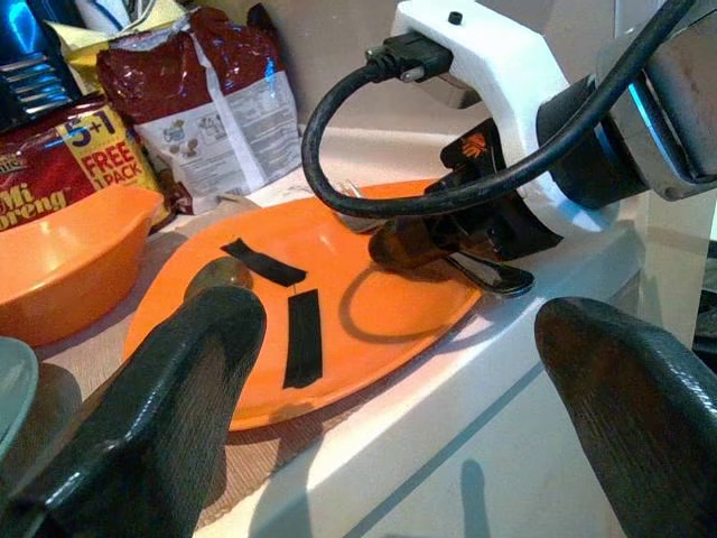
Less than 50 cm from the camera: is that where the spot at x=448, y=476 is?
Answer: yes
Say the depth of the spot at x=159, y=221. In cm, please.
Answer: 45.9
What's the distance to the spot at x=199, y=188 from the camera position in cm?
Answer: 45.2
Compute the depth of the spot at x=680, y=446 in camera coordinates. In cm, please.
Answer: 6.0
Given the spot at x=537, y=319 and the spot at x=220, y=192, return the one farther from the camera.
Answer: spot at x=220, y=192
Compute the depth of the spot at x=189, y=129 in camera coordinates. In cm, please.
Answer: 42.6
